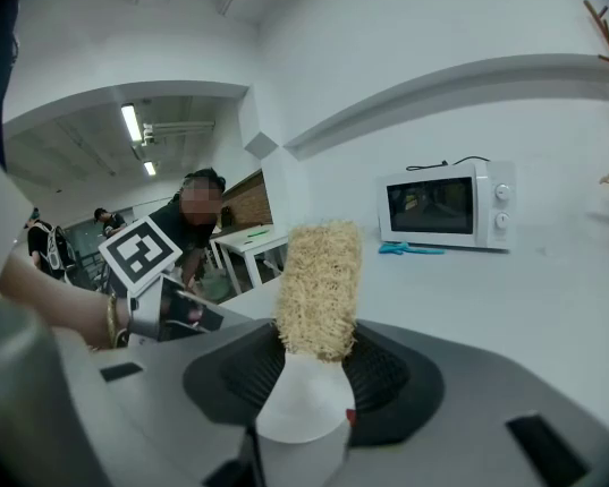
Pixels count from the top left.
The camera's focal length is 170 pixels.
<question>At which pixel can you see the bristly scrubber, and how far away, in inches?</question>
<answer>(320, 285), 3.7 in</answer>
